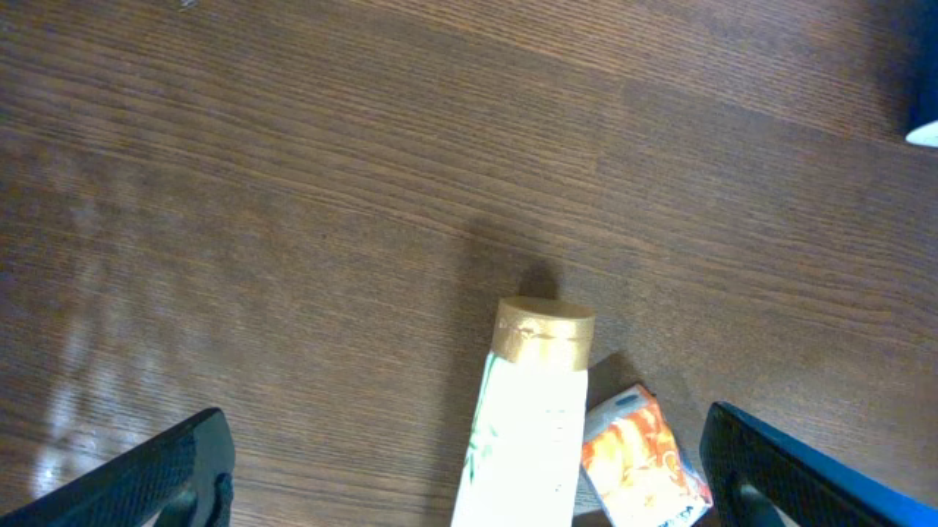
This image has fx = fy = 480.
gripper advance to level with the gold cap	10.9cm
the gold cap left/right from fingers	3.3cm right
